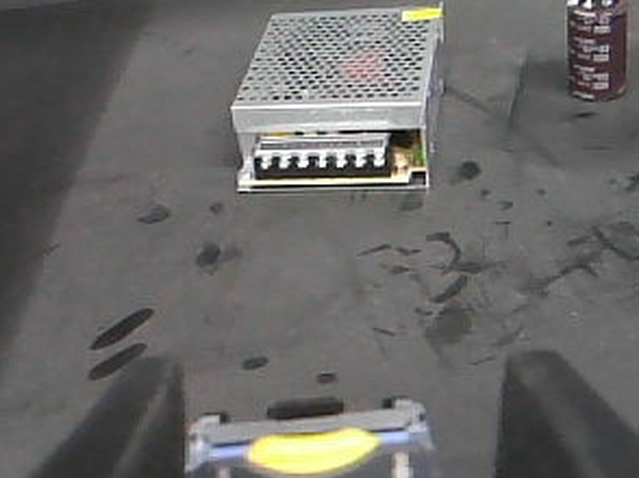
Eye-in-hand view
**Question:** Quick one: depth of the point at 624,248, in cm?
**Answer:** 46.4 cm

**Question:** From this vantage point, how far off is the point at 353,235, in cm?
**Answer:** 49.8 cm

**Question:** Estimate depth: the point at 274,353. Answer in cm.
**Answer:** 44.3 cm

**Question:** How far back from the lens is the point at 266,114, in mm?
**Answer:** 526 mm

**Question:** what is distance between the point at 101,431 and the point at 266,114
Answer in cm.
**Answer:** 43.2 cm

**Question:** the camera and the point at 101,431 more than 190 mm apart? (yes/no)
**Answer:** no

